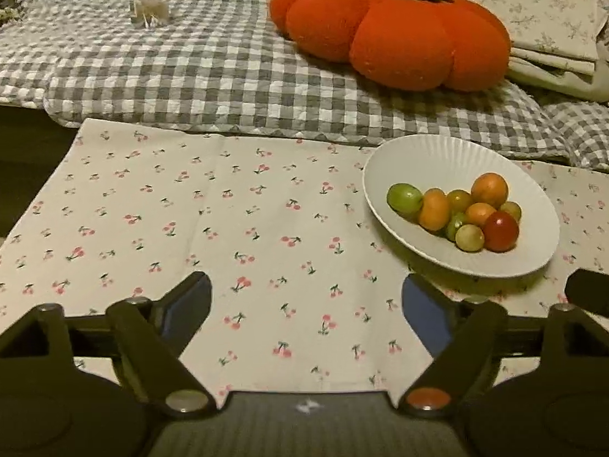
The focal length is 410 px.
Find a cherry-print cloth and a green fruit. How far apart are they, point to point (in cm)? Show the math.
Cherry-print cloth: at (225, 232), depth: about 36.9 cm
Green fruit: at (405, 197), depth: about 37.1 cm
Difference in the image plane: about 16.8 cm
Depth difference = 37.1 - 36.9 = 0.2 cm
Distance = sqrt(difference in the image plane^2 + depth difference^2) = sqrt(16.8^2 + 0.2^2) = 16.8 cm
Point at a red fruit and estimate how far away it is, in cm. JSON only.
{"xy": [501, 230], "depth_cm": 34.7}
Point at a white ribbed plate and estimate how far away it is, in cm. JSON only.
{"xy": [428, 158], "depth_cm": 45.3}
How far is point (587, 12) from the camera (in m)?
0.613
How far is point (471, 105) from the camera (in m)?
0.532
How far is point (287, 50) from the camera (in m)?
0.552
